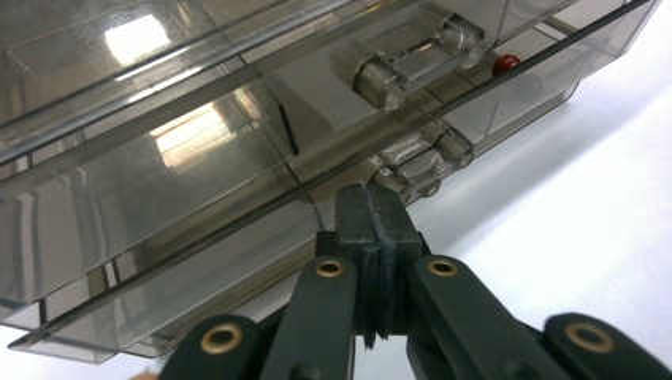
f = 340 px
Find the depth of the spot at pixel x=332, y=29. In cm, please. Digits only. 7.5
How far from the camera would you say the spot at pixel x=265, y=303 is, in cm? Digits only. 14.0
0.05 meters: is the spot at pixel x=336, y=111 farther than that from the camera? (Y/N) Y
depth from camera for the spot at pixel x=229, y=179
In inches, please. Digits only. 3.6
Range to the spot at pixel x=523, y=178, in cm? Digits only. 16.9
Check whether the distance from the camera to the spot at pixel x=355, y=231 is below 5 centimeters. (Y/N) N
